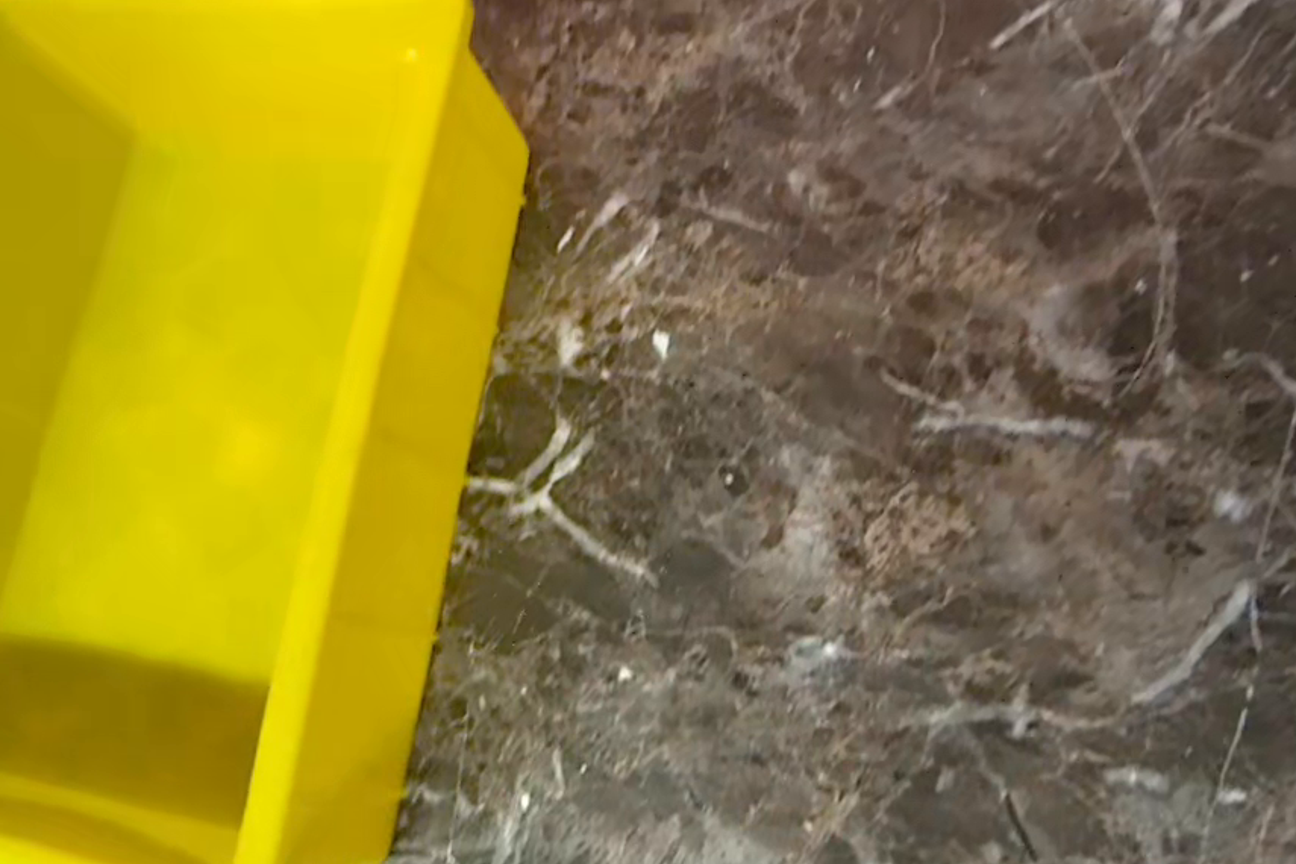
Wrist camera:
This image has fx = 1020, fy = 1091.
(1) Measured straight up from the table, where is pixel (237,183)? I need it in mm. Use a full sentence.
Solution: Measured up from the table, pixel (237,183) is at 16 millimetres.
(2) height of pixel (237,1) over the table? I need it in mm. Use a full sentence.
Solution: Relative to the table, the height of pixel (237,1) is 76 millimetres.
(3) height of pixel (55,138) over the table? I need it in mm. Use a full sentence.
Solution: Measured up from the table, pixel (55,138) is at 49 millimetres.
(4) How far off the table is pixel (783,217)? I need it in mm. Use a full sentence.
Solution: Measured up from the table, pixel (783,217) is at 0 millimetres.
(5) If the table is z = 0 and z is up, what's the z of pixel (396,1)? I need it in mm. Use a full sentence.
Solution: Measured up from the table, pixel (396,1) is at 76 millimetres.
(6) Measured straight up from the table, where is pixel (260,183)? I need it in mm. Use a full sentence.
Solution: Measured up from the table, pixel (260,183) is at 15 millimetres.
